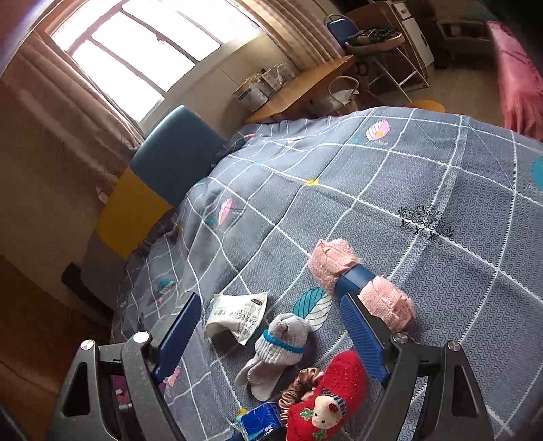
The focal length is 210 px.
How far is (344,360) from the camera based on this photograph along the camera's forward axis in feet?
0.489

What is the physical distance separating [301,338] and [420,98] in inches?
63.21

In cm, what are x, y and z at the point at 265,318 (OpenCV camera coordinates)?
(-0.7, 11.4, 27.5)

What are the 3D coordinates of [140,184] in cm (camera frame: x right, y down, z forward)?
(-59.2, -23.9, 79.7)

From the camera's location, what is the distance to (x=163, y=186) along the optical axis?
2.699ft

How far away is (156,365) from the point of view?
6.0 centimetres

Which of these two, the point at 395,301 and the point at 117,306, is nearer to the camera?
the point at 395,301

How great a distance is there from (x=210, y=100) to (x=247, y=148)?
0.665m

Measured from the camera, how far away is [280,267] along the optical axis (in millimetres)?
309

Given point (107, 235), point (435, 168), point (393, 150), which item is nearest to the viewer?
point (435, 168)

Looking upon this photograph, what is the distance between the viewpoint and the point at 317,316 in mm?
226

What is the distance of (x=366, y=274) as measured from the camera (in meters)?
0.179

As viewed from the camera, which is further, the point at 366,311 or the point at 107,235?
the point at 107,235

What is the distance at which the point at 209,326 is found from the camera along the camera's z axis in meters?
0.278

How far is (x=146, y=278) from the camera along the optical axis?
24.93 inches

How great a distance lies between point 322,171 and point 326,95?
63.3cm

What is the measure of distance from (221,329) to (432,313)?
10.90 inches

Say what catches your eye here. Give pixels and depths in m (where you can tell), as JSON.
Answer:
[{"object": "pink cloth", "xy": [516, 75]}, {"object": "folding chair", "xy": [342, 29]}, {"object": "red sock", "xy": [326, 400], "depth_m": 0.126}, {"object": "window", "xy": [143, 51]}, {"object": "wooden table", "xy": [305, 88], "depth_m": 0.680}]
